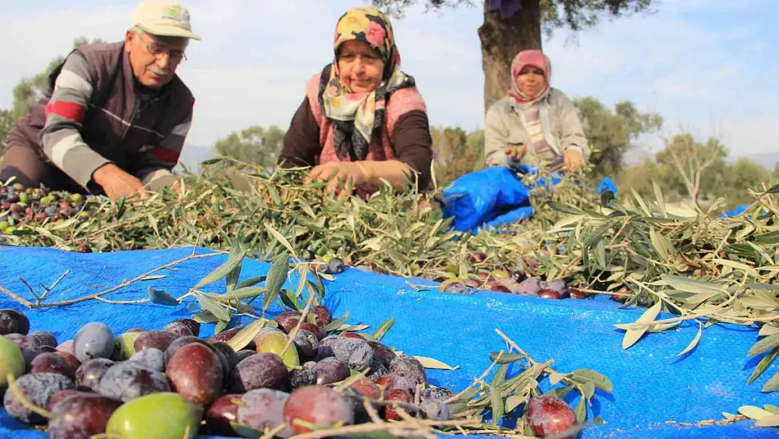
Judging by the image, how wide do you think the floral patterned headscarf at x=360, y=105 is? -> about 0.28 m
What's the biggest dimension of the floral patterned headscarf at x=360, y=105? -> about 0.46 m
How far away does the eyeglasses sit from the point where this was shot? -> about 2.75 m
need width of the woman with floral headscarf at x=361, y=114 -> about 0.40 m
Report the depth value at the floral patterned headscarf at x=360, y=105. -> about 2.76 m
